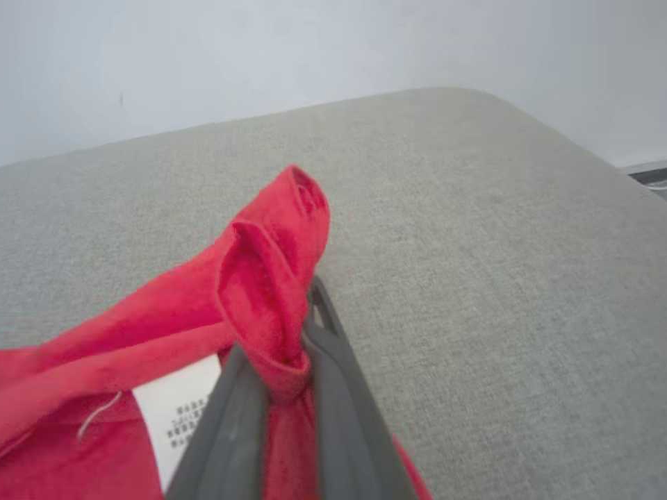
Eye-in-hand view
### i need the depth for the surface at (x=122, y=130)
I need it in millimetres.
515 mm

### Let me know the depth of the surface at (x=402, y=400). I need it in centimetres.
13.6 cm

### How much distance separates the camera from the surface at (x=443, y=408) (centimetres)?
13.5 cm

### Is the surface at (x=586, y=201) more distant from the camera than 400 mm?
No

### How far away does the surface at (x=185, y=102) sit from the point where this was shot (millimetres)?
505 mm

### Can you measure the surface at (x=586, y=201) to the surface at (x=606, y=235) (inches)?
1.3 in

